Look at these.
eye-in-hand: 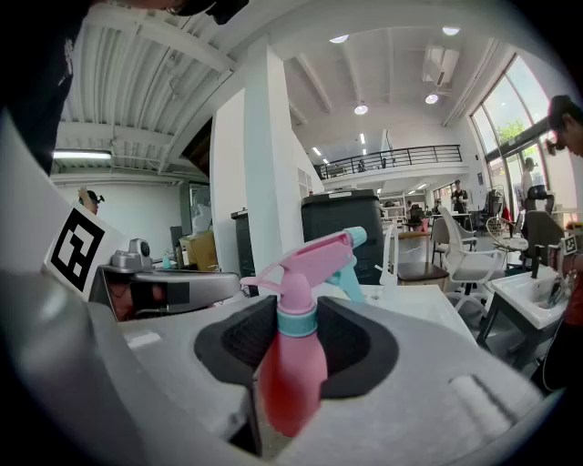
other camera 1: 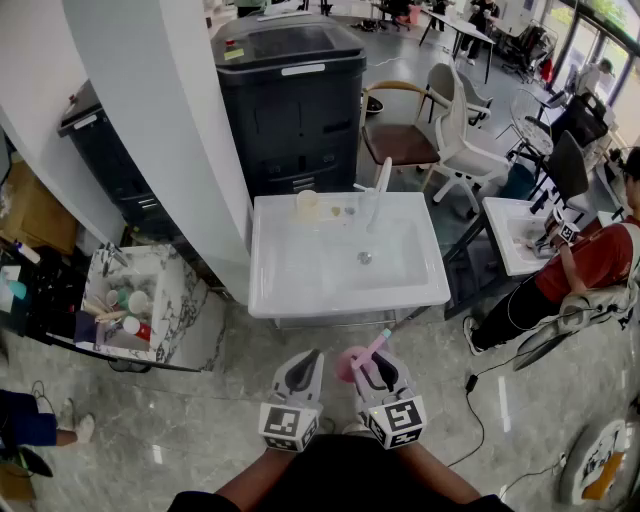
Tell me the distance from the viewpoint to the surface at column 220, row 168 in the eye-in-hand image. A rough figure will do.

Roughly 1.4 meters.

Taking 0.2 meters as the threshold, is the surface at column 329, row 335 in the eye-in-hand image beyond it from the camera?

No.

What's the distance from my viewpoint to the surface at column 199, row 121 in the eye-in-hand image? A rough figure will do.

Roughly 1.3 meters.

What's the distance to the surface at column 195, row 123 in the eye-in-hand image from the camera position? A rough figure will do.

Roughly 1.4 meters.

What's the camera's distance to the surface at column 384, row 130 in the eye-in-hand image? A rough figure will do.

Roughly 4.3 meters.

